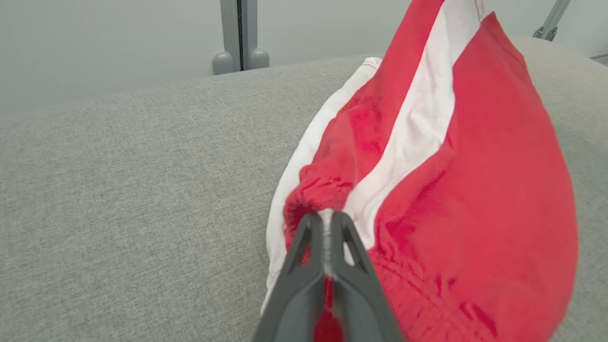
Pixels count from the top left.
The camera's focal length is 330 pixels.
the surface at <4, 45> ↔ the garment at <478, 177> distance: 627 mm.
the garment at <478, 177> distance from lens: 195 mm.
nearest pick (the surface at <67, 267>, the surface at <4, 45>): The surface at <67, 267>.
